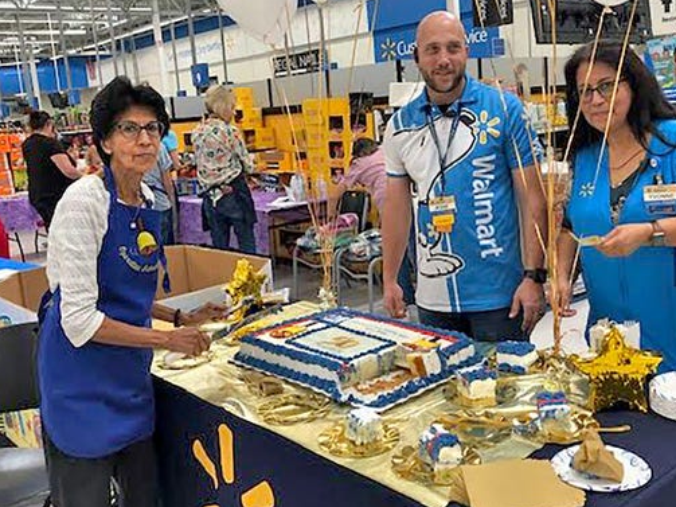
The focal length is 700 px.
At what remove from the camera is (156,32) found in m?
15.6

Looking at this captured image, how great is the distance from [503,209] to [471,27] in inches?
351

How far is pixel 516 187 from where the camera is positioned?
2.11 metres

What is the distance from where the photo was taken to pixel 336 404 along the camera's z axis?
1571 mm

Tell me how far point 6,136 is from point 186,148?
9.45 feet

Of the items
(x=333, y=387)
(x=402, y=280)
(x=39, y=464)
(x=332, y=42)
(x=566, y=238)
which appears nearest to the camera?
(x=333, y=387)

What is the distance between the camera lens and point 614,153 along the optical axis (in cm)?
175

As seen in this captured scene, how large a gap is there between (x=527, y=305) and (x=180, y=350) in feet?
3.29

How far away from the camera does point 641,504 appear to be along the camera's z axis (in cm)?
112

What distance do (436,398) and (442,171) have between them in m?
0.79

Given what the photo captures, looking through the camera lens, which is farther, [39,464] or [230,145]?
[230,145]

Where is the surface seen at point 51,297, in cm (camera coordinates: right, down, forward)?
(-67, 10, 166)

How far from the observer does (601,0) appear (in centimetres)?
184

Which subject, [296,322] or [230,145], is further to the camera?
[230,145]

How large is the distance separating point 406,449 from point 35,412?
177 cm

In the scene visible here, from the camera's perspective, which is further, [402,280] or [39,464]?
[402,280]

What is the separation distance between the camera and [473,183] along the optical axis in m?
2.07

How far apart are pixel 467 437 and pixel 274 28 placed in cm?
206

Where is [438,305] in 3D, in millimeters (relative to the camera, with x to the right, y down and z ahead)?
(312, 161, 2166)

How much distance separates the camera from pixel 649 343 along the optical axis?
5.78 ft

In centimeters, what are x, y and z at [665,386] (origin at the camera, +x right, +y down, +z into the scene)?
(65, 27, 140)

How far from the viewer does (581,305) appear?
4981 millimetres

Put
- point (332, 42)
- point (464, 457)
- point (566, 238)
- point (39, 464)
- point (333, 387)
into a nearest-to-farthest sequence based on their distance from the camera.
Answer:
point (464, 457)
point (333, 387)
point (566, 238)
point (39, 464)
point (332, 42)
